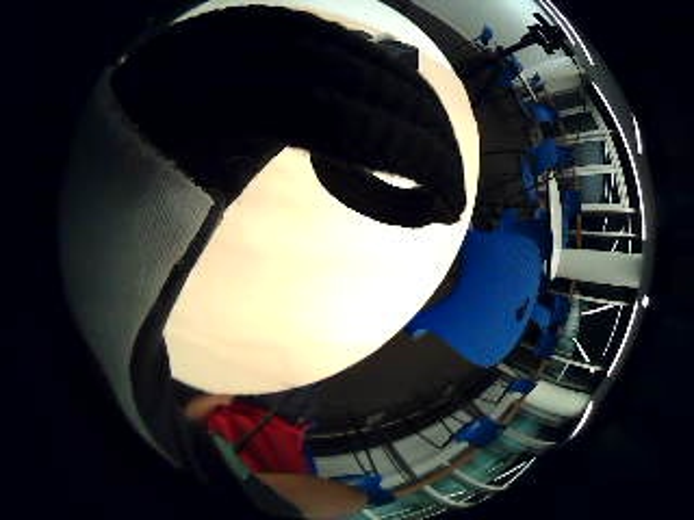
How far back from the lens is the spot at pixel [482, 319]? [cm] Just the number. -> 41.5
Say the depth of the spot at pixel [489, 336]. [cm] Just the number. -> 37.4
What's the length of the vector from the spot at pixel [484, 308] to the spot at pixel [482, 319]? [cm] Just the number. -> 3.7
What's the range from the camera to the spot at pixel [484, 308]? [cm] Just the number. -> 42.4
